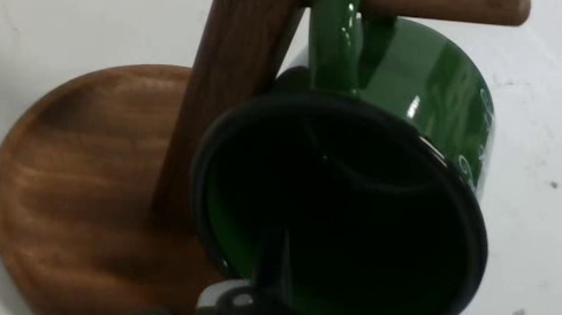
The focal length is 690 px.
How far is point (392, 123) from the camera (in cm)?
18.2
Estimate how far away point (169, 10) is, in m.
0.39
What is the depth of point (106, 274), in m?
0.26
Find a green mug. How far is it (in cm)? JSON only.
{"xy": [361, 155], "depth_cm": 25.4}
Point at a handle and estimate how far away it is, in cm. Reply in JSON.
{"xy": [334, 41], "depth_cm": 18.7}
